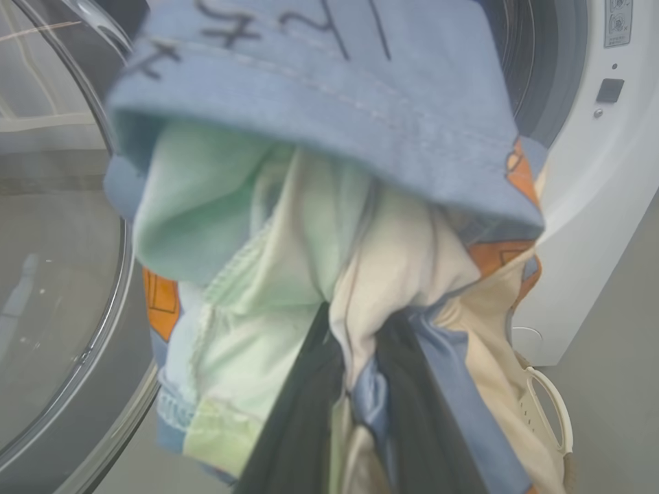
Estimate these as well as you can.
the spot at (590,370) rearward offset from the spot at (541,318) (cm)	7
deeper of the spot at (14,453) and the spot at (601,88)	spot at (601,88)
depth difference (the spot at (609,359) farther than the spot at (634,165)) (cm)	22
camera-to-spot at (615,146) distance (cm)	30
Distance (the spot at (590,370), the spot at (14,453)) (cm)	69
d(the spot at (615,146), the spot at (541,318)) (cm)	25
